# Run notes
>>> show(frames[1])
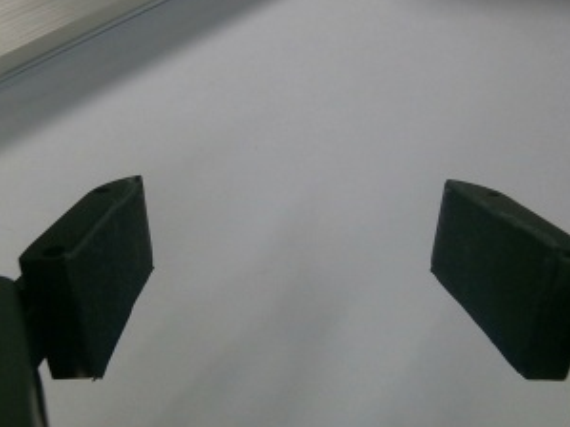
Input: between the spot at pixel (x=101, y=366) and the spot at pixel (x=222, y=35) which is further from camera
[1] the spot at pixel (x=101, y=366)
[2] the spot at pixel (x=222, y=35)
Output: 2
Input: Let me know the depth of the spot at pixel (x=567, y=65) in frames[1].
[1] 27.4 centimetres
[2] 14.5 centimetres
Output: 1
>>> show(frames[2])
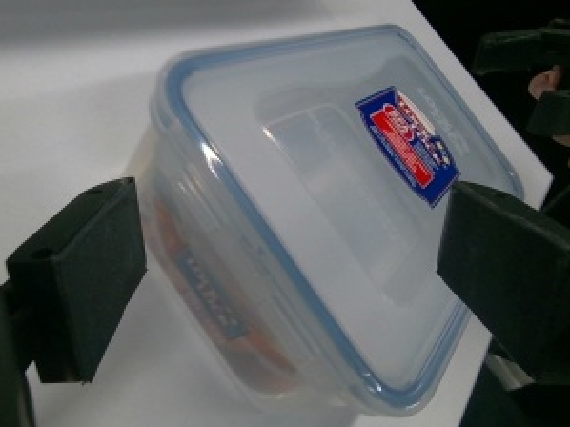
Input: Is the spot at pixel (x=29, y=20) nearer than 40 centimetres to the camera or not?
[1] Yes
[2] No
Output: 1
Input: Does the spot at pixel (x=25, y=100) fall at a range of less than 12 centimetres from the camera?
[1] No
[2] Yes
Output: 1
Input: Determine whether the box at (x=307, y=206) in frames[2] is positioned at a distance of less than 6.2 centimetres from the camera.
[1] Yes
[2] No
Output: 2
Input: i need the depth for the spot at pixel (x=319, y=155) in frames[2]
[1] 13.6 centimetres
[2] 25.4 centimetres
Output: 1
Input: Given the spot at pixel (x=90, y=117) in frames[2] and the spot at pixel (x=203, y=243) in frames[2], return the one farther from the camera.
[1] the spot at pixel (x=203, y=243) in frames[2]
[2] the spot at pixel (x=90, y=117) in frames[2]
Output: 2
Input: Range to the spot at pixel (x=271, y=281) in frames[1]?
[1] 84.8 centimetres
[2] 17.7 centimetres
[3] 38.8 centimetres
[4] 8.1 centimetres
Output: 2
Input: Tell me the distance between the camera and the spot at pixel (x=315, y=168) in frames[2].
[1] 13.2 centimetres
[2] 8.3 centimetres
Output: 1
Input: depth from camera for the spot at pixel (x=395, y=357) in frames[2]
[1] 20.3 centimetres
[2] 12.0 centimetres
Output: 2
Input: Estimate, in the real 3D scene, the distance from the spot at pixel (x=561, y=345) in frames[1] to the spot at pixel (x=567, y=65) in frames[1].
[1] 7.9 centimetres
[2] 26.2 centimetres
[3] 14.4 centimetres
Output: 2
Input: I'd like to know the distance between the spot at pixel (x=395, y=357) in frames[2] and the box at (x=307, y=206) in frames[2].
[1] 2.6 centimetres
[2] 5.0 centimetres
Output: 2
